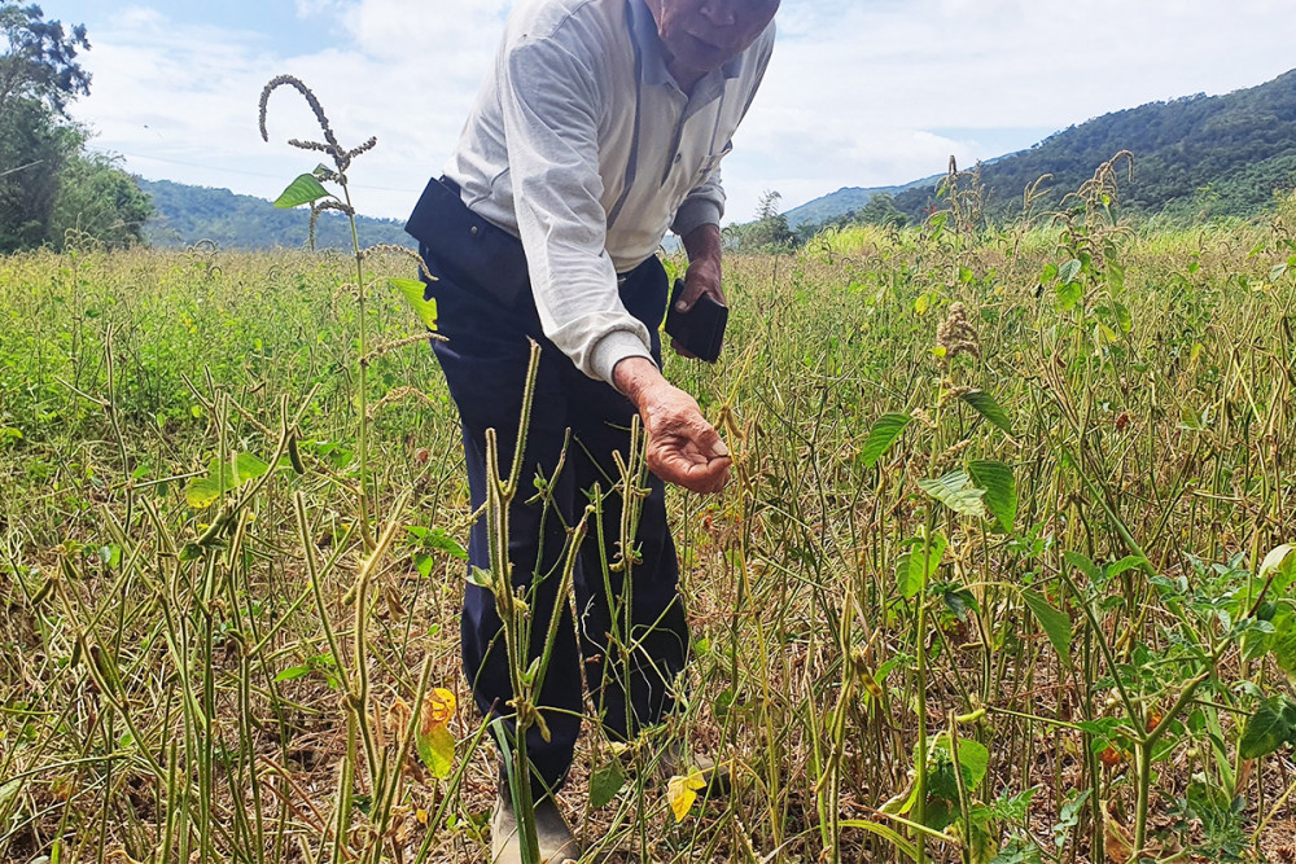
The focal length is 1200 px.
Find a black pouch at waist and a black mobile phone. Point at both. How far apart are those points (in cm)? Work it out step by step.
Black pouch at waist: pixel (468, 244), depth ~ 179.1 cm
Black mobile phone: pixel (697, 324), depth ~ 205.0 cm
Difference in the image plane ~ 36.6 cm
Depth difference = 205.0 - 179.1 = 25.9 cm
Straight-line distance = sqrt(difference in the image plane**2 + depth difference**2) = sqrt(36.6**2 + 25.9**2) = 44.8 cm
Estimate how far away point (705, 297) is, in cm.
202.7
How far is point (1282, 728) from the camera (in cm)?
110.0
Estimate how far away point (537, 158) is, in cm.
161.0
